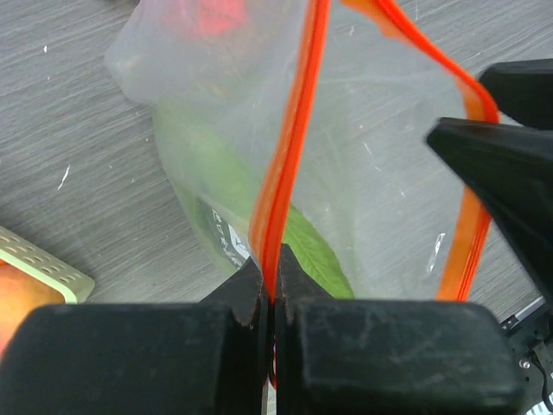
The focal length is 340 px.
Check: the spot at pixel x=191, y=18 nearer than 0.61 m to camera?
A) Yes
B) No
A) Yes
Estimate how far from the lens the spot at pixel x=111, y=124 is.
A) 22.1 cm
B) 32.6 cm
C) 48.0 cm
B) 32.6 cm
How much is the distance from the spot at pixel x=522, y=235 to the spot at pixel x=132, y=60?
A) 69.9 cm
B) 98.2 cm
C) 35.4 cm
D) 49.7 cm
C) 35.4 cm
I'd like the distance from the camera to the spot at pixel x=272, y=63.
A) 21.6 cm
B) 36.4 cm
B) 36.4 cm
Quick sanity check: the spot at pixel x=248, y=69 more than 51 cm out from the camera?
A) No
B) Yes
A) No
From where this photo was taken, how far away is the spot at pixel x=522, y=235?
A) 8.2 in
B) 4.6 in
B) 4.6 in
